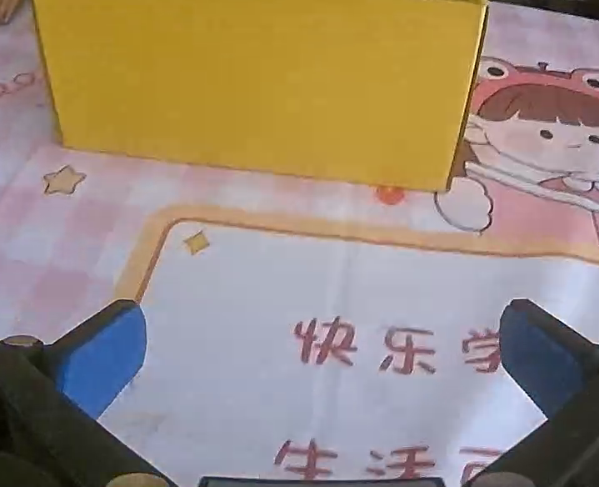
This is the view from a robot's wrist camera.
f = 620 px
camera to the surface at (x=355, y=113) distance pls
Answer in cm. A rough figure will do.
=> Estimated at 32 cm.
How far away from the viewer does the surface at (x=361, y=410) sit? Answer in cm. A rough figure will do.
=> The camera is 26 cm from the surface at (x=361, y=410).
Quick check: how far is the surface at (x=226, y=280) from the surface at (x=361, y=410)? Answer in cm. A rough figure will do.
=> That's roughly 9 cm.
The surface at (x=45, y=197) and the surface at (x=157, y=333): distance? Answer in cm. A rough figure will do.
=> I get 12 cm.
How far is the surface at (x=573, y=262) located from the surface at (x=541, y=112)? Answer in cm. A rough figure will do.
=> Looks like 15 cm.
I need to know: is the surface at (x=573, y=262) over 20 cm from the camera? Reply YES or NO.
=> YES.
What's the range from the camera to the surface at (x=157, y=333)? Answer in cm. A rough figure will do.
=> 28 cm or so.
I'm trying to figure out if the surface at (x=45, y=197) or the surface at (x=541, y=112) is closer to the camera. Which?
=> I'd say the surface at (x=45, y=197).
